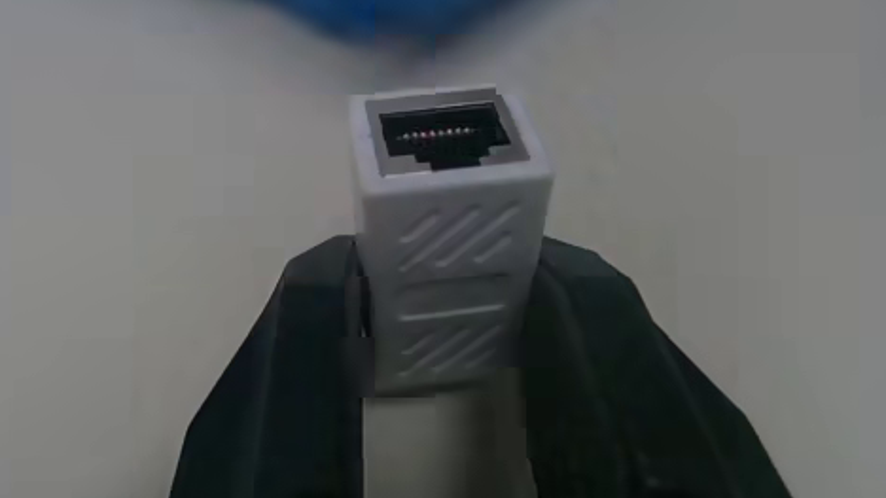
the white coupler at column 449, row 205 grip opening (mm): 20
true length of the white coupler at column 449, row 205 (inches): 1.4
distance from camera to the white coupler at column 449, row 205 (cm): 7.8
